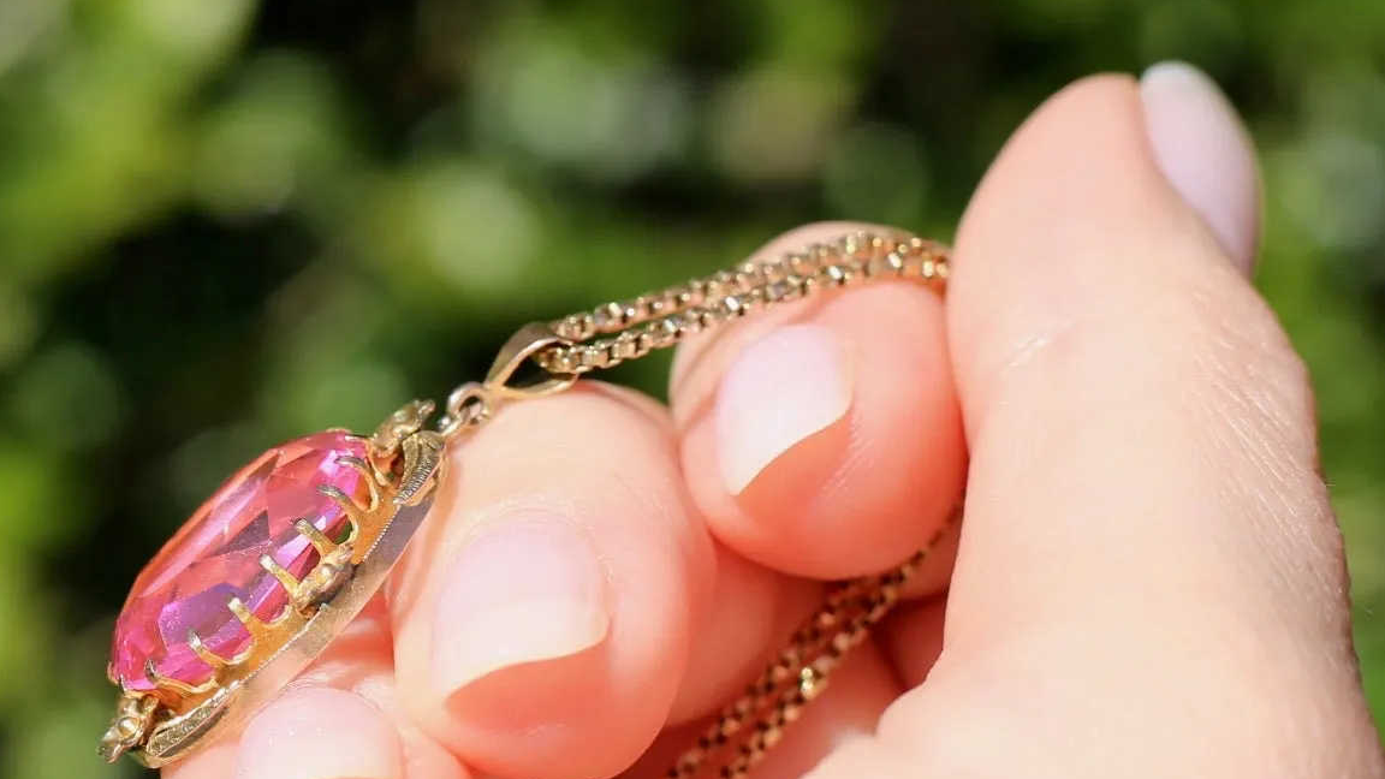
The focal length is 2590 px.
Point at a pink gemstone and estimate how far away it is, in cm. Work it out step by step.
Location: (233, 558)
Edge pixels: (120, 682), (351, 435)
Size in the image = sqrt((351 - 120)**2 + (682 - 435)**2) = 338 px
Real size ~ 1.7 cm
Distance from the camera = focal length * real size / size in the image = 2590 * 1.7 / 338 = 13.0 cm
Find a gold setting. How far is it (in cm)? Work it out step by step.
Location: (301, 608)
Edge pixels: (112, 762), (437, 436)
Size in the image = sqrt((437 - 112)**2 + (762 - 436)**2) = 460 px
Real size ~ 2.3 cm
Distance from the camera = focal length * real size / size in the image = 2590 * 2.3 / 460 = 12.9 cm
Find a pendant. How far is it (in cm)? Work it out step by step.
Location: (284, 565)
Edge pixels: (99, 750), (545, 327)
Size in the image = sqrt((545 - 99)**2 + (750 - 327)**2) = 615 px
Real size ~ 3.1 cm
Distance from the camera = focal length * real size / size in the image = 2590 * 3.1 / 615 = 13.1 cm
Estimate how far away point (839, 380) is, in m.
0.13
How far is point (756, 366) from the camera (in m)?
0.13
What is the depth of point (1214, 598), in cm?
11.6
